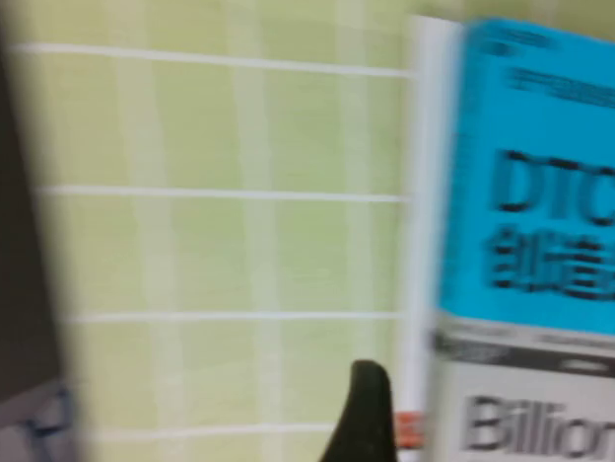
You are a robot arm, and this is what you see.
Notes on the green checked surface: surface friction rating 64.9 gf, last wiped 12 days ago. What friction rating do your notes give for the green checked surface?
The notes give it a friction rating of 64.9 gf.
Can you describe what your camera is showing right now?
A blurry close-up shows a light green surface with a grid of pale lines, a blue and white printed item on the right, and dark objects at the left and bottom edges.
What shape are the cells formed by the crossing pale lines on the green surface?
Roughly rectangular
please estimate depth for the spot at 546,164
236 millimeters
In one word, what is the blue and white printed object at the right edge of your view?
Book
